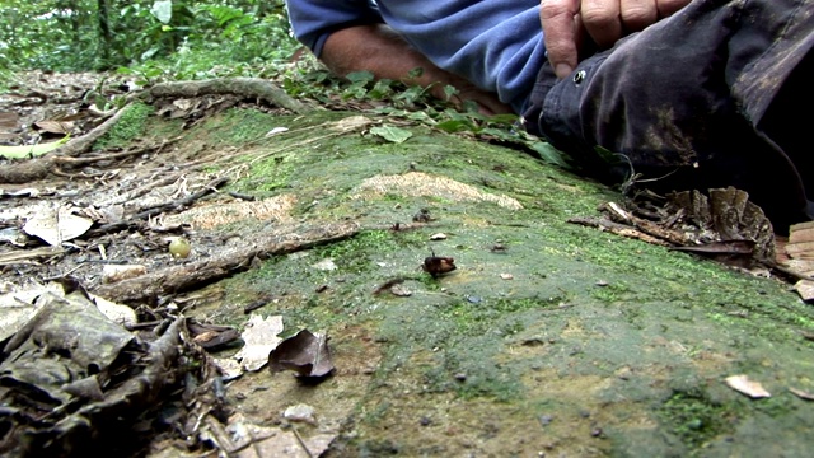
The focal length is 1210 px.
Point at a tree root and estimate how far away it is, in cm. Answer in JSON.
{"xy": [220, 263], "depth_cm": 115.0}
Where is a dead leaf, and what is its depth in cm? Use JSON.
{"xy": [57, 225], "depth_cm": 134.0}
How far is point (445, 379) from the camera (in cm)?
95.6
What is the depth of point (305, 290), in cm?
110.0
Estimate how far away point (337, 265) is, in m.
1.141
